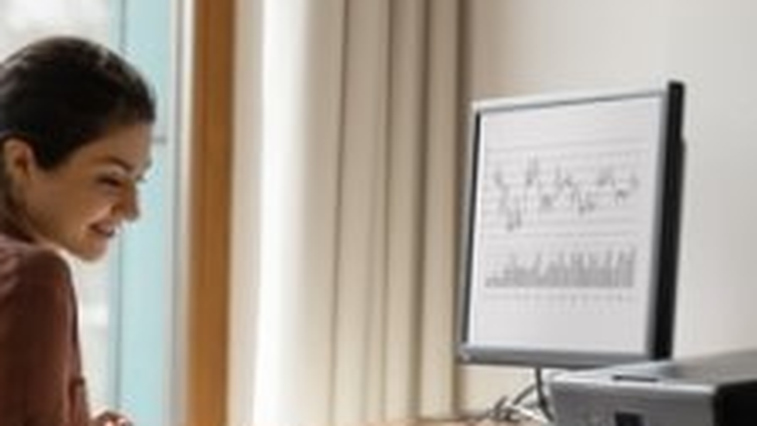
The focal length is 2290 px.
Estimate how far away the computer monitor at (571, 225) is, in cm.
271.5
